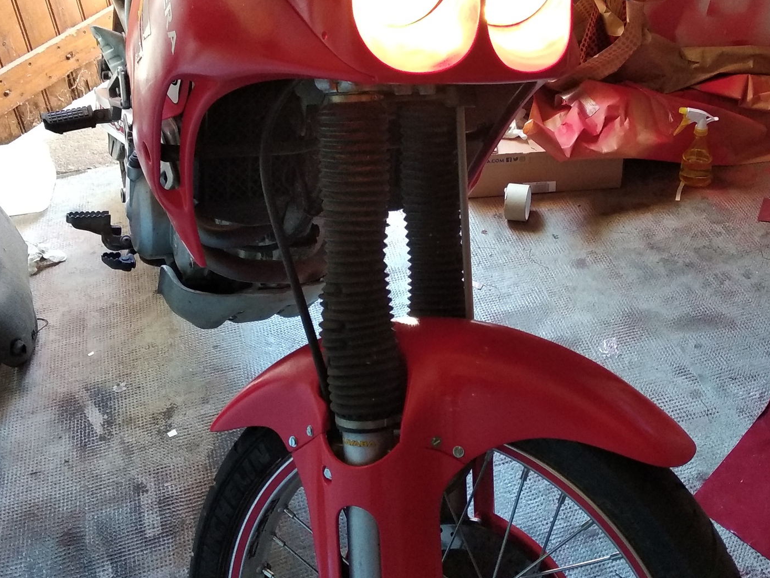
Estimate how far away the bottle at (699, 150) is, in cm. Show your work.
Edges: (688, 107), (679, 200)
Physical size ≈ 22.7 cm
Apparent size = √((688 - 679)² + (200 - 107)²) = 93 px
Focal length ≈ 950 px
Depth = focal length · physical size / apparent size = 950 · 22.7 / 93 = 231.9 cm
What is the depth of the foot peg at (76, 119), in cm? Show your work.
Edges: (43, 124), (118, 110)
Physical size ≈ 14.3 cm
Apparent size = √((118 - 43)² + (124 - 110)²) = 76 px
Depth = focal length · physical size / apparent size = 950 · 14.3 / 76 = 178.8 cm
